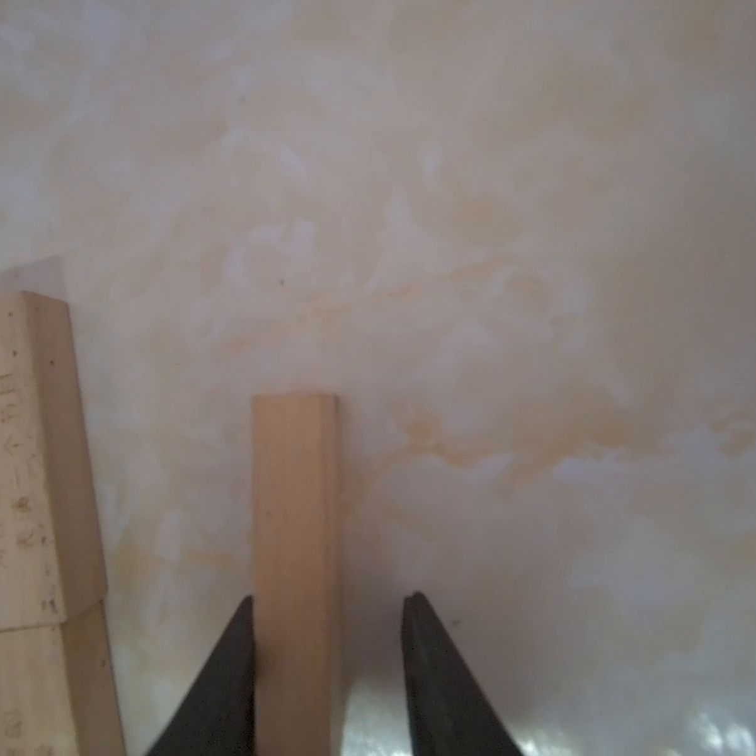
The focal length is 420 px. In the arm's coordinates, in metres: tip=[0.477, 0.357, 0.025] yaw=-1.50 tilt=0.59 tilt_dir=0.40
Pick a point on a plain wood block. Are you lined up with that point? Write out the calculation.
Plain wood block: at (43, 668)
Where the gripper would land: (329, 620)
Offset right in the image: about -0.068 m
Offset up in the image: about -0.013 m
Image right, in the arm's axes = (cos(yaw), sin(yaw)) = (cos(-1.50), sin(-1.50)) = (0.071, -0.997)
Image up, in the arm's axes = (-sin(yaw), cos(yaw)) = (0.997, 0.071)
Move = offset right * image right + offset up * image up = -0.068 * (0.071, -0.997) + (-0.013) * (0.997, 0.071) = (-0.018, 0.067) m
Goal = tip + move = (0.477, 0.357) + (-0.018, 0.067) = (0.459, 0.424) m
Distance to move = sqrt((-0.018)^2 + 0.067^2) = 0.069 m
Lined up (within 0.02 m)? 0.069 >= 0.02, so no
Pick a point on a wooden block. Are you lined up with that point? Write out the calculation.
Wooden block: at (22, 442)
Where the gripper would land: (329, 620)
Offset right in the image: about -0.076 m
Offset up in the image: about 0.036 m
Image right, in the arm's axes = (cos(yaw), sin(yaw)) = (cos(-1.50), sin(-1.50)) = (0.071, -0.997)
Image up, in the arm's axes = (-sin(yaw), cos(yaw)) = (0.997, 0.071)
Move = offset right * image right + offset up * image up = -0.076 * (0.071, -0.997) + 0.036 * (0.997, 0.071) = (0.030, 0.078) m
Goal = tip + move = (0.477, 0.357) + (0.030, 0.078) = (0.507, 0.435) m
Distance to move = sqrt(0.030^2 + 0.078^2) = 0.084 m
Lined up (within 0.02 m)? 0.084 >= 0.02, so no
